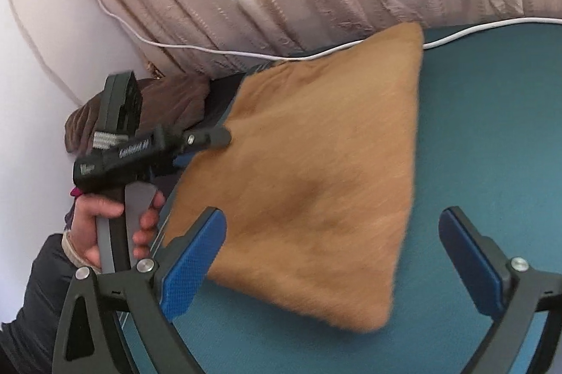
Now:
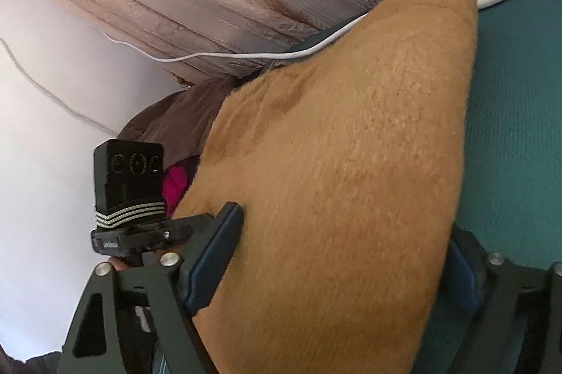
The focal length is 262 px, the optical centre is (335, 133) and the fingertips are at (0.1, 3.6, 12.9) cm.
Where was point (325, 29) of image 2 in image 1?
[308, 50]
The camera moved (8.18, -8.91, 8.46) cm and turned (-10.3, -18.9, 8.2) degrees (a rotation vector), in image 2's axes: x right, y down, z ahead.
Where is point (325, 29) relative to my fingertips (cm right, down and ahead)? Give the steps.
Match in image 1: (308, 50)
Lens distortion: small
Corrected for the turn = (308, 50) rotated by (10.3, 18.9, -8.2) degrees = (380, -9)
Disparity in x = 380 - 325 = 55 px
Pixels from centre = 380 - 335 = 45 px
Depth = (focal length * move right - pixels from centre * move ahead) / disparity = (262 * 8.18 - 45 * 8.46) / 55 = (2143.16 - 380.7) / 55 = 1762.46 / 55 = 32.0 cm
Right of the camera: about -1.3 cm
Down from the camera: about -13.5 cm
Offset = (right, down, depth) - fingertips = (-1.3, -13.5, 32.0) - (0.1, 3.6, 12.9) = (-1.4, -17.1, 19.1) cm
Would closing now pinch that exact spot? no
